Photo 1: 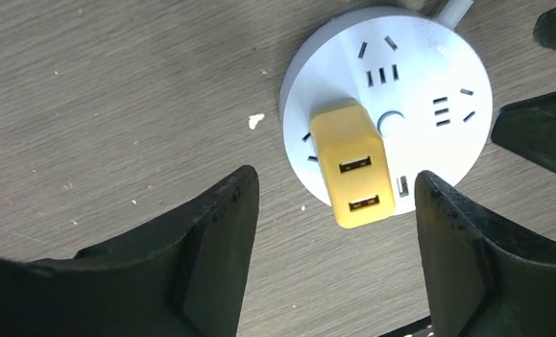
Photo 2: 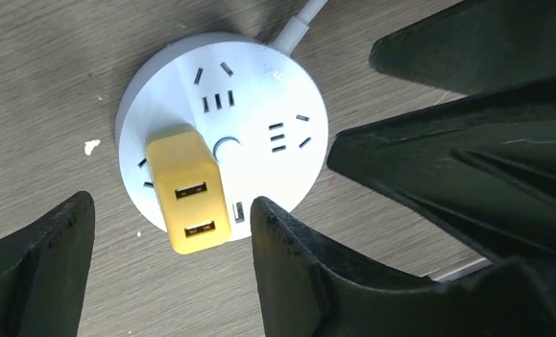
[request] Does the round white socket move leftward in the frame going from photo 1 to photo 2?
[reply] yes
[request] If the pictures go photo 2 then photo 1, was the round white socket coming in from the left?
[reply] yes
